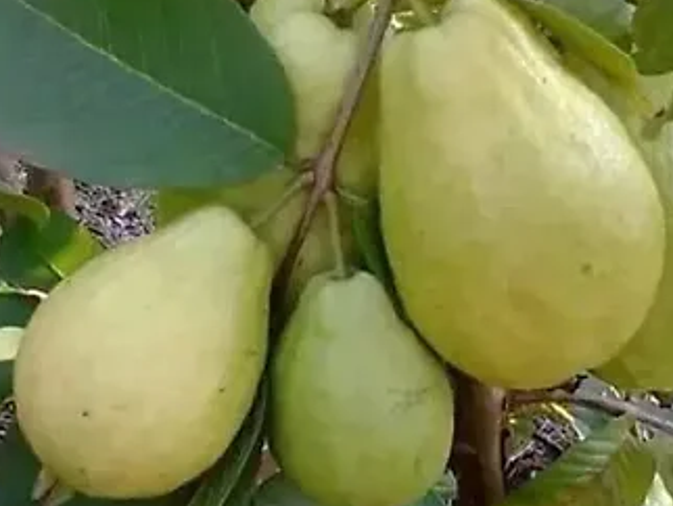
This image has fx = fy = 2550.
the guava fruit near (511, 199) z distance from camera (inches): 25
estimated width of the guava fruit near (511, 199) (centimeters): 7
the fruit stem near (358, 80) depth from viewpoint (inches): 27
